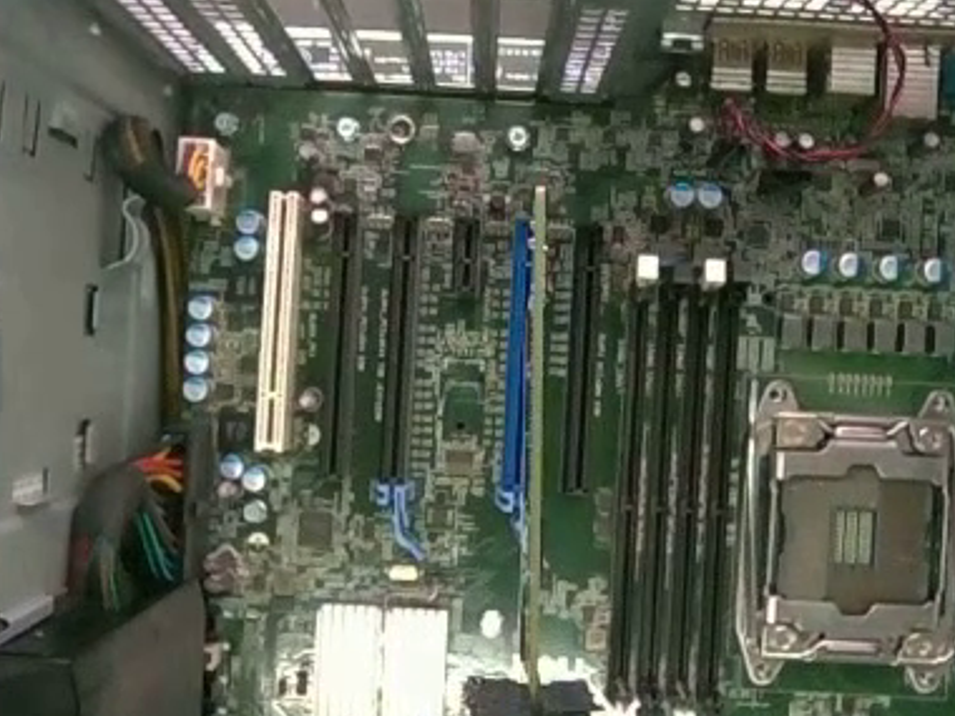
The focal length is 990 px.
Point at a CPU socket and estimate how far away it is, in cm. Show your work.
Location: (855, 546)
Opposite edges: (853, 662), (861, 416)
Size in pixels = √((861 − 853)² + (662 − 416)²) = 246 px
True size ≈ 8.3 cm
Depth = focal length × true size / size in pixels = 990 × 8.3 / 246 = 33.4 cm
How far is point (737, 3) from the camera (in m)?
0.29
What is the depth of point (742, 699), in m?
0.34
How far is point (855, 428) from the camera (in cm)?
33.3
